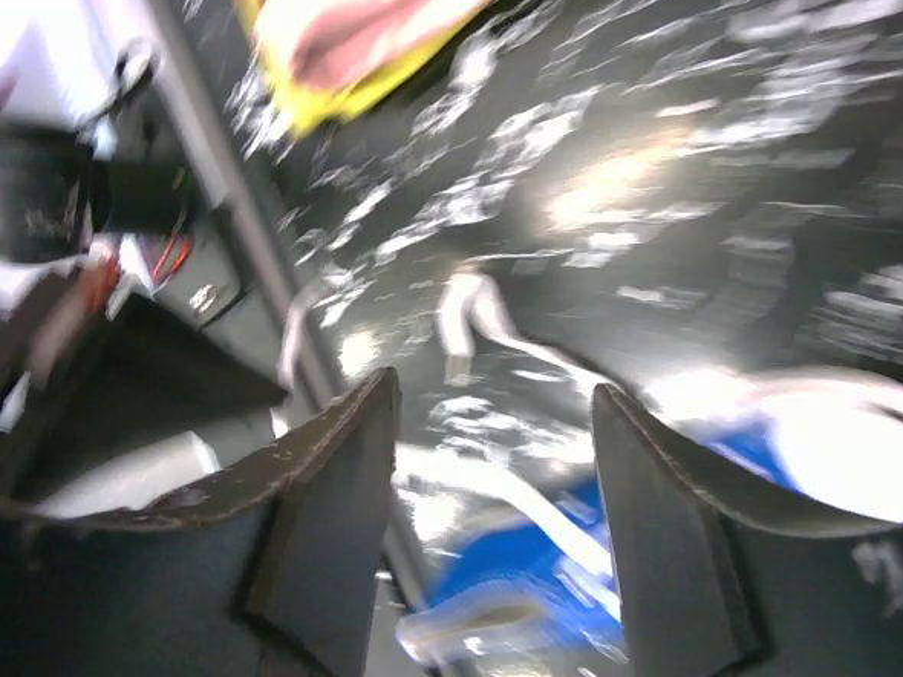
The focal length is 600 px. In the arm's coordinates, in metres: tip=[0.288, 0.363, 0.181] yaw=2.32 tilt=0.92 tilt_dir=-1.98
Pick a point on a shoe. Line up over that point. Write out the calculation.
Shoe: at (528, 547)
Spot straight below the gripper: (650, 339)
Gap right in the image ≈ -0.046 m
Gap up in the image ≈ -0.098 m
Image right, in the arm's axes = (cos(yaw), sin(yaw)) = (cos(2.32), sin(2.32)) = (-0.681, 0.732)
Image up, in the arm's axes = (-sin(yaw), cos(yaw)) = (-0.732, -0.681)
Move = gap right × image right + gap up × image up = -0.046 × (-0.681, 0.732) + (-0.098) × (-0.732, -0.681) = (0.103, 0.033) m
Target = tip + move = (0.288, 0.363) + (0.103, 0.033) = (0.391, 0.396) m
Length of the move = √(0.103² + 0.033²) = 0.108 m
Already lined up (within 0.02 m)? 0.108 ≥ 0.02, so no
